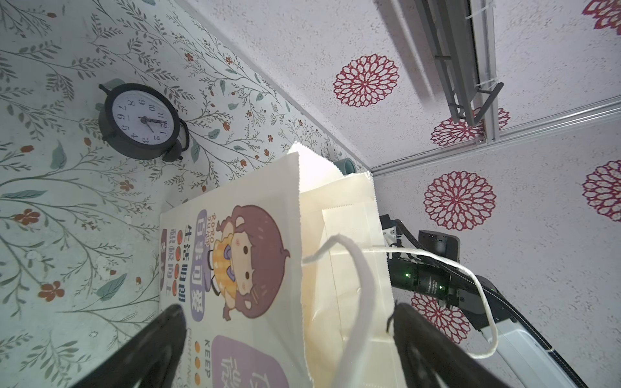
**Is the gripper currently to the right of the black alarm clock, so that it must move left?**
Yes

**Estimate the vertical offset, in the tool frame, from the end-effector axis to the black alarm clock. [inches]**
1.4 inches up in the wrist view.

